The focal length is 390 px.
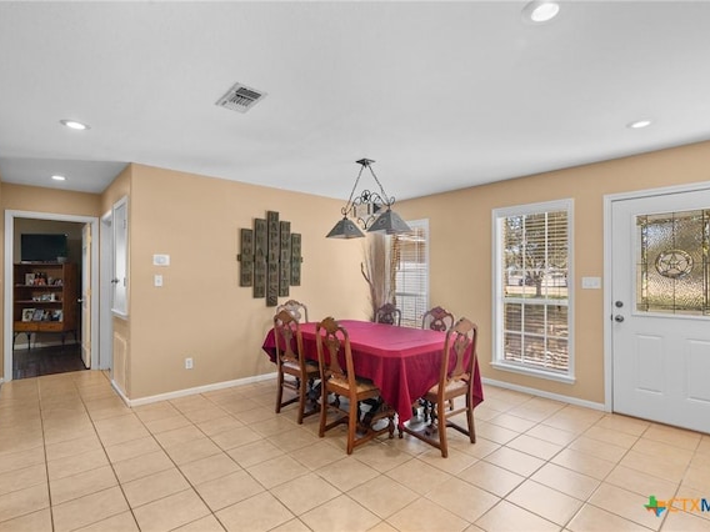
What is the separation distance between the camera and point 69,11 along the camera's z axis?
1.67 meters

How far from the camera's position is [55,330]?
22.0ft

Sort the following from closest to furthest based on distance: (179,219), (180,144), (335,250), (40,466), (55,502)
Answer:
(55,502) < (40,466) < (180,144) < (179,219) < (335,250)

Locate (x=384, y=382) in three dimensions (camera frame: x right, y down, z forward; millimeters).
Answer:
(214, 851, 2821)

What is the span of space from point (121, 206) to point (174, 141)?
150cm

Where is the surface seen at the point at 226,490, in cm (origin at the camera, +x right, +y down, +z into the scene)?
(-80, 140, 240)

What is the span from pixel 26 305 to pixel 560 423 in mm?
8444

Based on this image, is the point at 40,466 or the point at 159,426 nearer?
the point at 40,466

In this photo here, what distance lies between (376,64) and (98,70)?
1.55m

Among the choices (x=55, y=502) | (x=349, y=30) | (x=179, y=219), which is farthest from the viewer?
(x=179, y=219)

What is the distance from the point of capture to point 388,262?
605cm

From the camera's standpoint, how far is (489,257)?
4.76 metres

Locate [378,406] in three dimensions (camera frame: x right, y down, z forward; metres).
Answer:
(0.21, 1.25, 3.45)

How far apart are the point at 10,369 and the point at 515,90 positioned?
6.18 metres

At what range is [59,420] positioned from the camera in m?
3.49

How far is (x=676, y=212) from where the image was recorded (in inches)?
134

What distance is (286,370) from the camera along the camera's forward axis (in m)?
3.73

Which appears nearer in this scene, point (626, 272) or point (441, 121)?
point (441, 121)

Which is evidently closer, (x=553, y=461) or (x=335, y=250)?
(x=553, y=461)

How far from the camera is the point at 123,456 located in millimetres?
2824

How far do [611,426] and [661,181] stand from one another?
7.31 feet

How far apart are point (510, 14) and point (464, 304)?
3.77 meters

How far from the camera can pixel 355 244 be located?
6008mm
